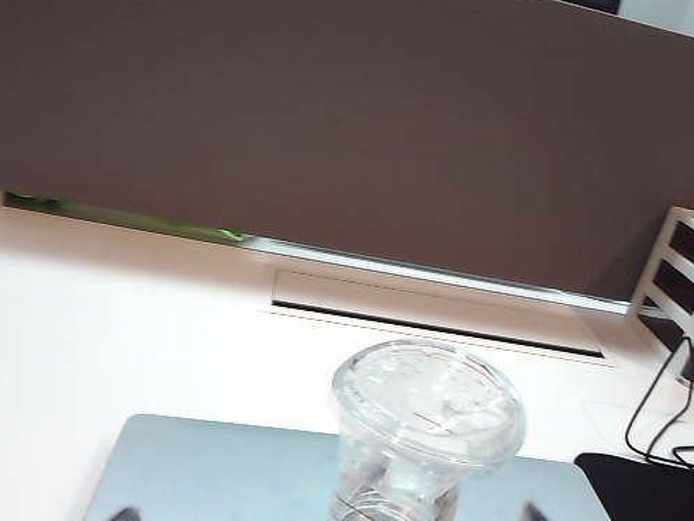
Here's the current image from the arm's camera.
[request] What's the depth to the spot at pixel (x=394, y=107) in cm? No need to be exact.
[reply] Somewhere near 70 cm.
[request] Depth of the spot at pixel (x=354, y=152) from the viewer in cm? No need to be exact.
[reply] 72 cm.
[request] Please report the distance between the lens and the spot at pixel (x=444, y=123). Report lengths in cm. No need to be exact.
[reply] Roughly 71 cm.
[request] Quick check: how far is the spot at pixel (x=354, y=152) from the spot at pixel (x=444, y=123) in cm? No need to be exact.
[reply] Roughly 11 cm in a straight line.
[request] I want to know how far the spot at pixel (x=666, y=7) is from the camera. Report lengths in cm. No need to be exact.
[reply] Looks like 313 cm.
